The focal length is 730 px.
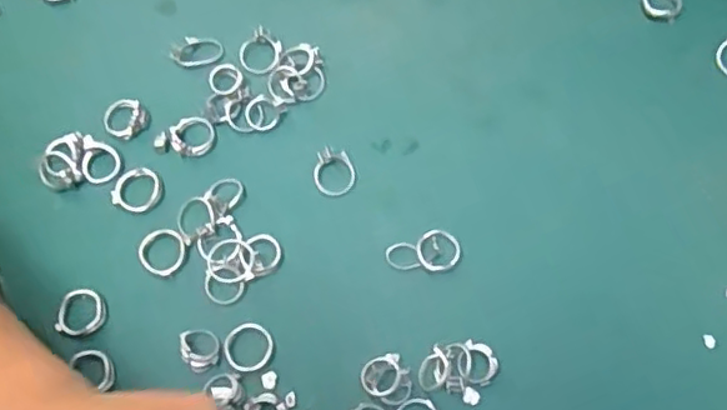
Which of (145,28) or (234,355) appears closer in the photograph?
(234,355)

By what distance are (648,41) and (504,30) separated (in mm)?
76

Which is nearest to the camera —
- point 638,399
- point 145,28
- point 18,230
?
point 638,399

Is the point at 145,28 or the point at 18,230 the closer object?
the point at 18,230

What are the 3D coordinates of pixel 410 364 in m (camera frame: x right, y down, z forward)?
(0.021, 0.072, 0.327)

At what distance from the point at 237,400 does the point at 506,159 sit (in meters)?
0.17

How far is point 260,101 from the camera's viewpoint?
0.38 m

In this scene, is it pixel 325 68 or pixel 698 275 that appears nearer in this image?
pixel 698 275

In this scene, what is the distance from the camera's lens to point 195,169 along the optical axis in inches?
14.66

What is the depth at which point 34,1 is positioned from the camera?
0.41m

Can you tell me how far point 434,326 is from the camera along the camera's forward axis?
333 millimetres

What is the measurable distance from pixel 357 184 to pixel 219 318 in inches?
3.67

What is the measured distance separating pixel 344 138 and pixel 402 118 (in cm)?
3.2

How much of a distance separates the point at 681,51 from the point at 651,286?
0.13 meters

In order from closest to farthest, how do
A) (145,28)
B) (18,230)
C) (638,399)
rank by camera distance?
(638,399) < (18,230) < (145,28)

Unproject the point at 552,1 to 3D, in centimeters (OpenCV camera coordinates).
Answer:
(10.2, -11.0, 39.1)

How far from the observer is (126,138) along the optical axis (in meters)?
0.38

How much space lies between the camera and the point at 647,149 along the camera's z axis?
0.35 meters

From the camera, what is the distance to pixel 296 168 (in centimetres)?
36.6

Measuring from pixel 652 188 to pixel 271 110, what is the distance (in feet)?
0.64

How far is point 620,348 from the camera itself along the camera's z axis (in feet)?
1.06

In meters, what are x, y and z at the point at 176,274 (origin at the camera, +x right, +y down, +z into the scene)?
(-0.090, 0.033, 0.351)

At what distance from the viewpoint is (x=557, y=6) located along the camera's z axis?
38.9 cm
